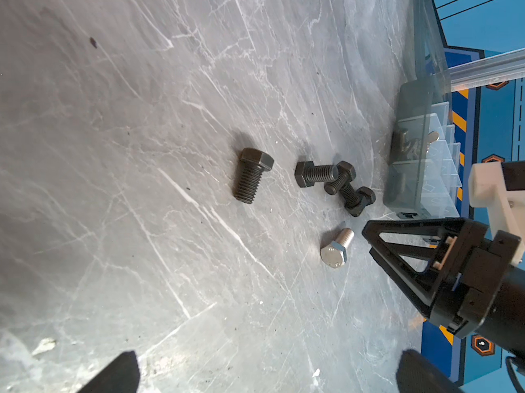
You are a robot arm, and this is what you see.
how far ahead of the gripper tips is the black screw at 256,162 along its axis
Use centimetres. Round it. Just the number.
11
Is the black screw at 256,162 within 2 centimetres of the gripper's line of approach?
nope
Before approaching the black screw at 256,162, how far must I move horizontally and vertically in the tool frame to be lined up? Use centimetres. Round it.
left: 1; up: 3
